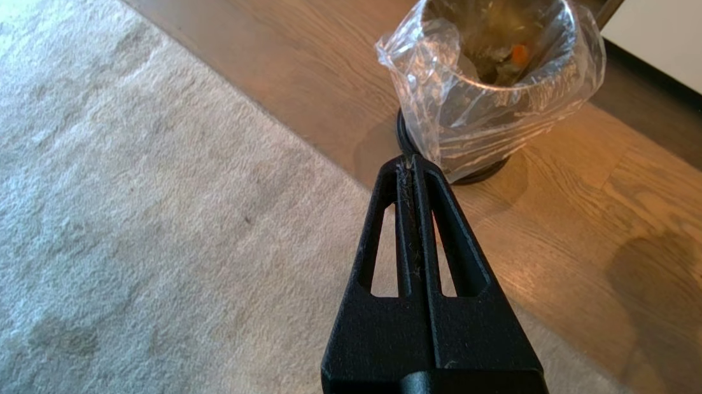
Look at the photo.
Is the surface at <594, 379> or the surface at <557, 83> the nearer one? -> surface at <557, 83>
In this picture, how far from the camera is the trash bin at pixel <494, 122> (meters)? Just the number. -> 0.507
Please compute the straight-line distance between the trash bin at pixel <494, 122> and the surface at <475, 136>. (Unit: meters) Just the number. -> 0.028
How much further from the lens than the surface at <567, 373> is the surface at <385, 128> (meters)? Just the number. -> 0.160
how far away is the surface at <507, 116> from the camera in this shot
(Unit: meters) Just the number. -> 0.499
Need to know how much deeper the surface at <579, 179> is than the surface at <475, 136>. (Unit: meters) Just the number. -> 0.253
